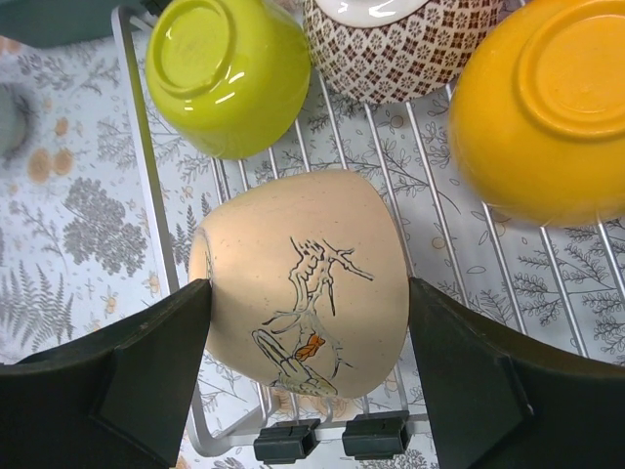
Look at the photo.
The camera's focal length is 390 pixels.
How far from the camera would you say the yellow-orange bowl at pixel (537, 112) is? Roughly 144mm
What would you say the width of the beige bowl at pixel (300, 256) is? Roughly 74mm
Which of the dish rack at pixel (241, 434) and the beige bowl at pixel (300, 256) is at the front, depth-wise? The beige bowl
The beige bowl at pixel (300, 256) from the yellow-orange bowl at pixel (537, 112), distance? Roughly 105mm
